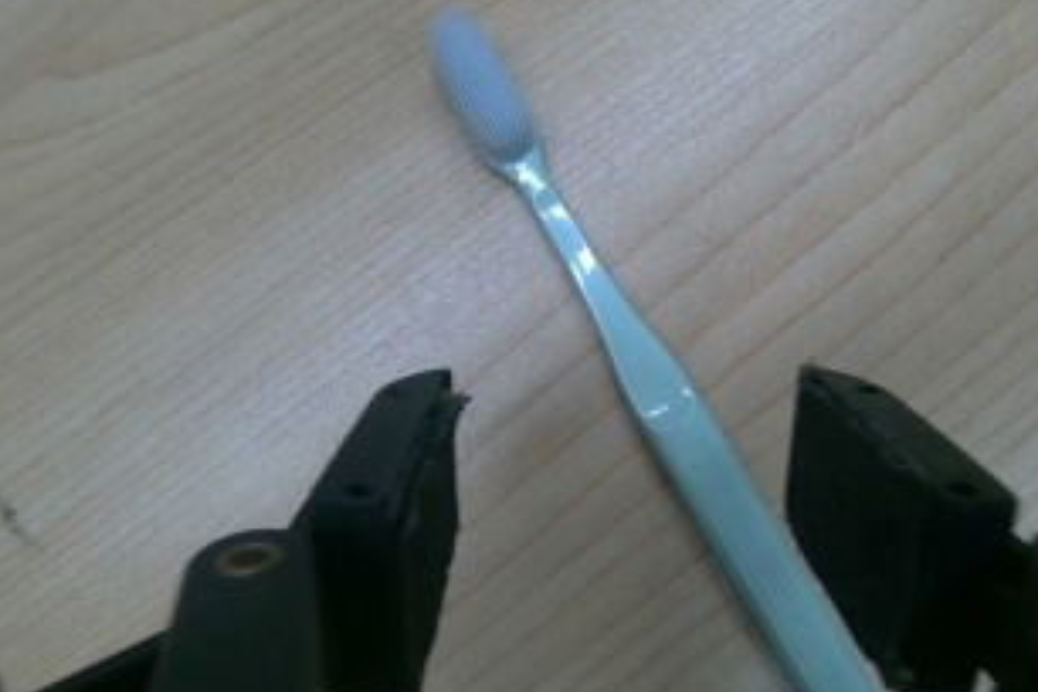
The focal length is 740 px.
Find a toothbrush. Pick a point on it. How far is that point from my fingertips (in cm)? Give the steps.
Where the fingertips would meet: pixel (613, 425), depth: about 11.2 cm
Toothbrush: pixel (680, 425), depth: about 13.9 cm
Ahead = object depth - fingertip depth = 13.9 - 11.2 = 2.7 cm
Right of the fingertips: about 1.5 cm
Down from the fingertips: about 0.2 cm
Distance = sqrt(ahead^2 + right^2 + down^2) = sqrt(2.7^2 + 1.5^2 + 0.2^2) = 3.1 cm
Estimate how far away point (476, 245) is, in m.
0.143
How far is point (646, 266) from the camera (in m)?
0.142
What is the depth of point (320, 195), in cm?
14.4
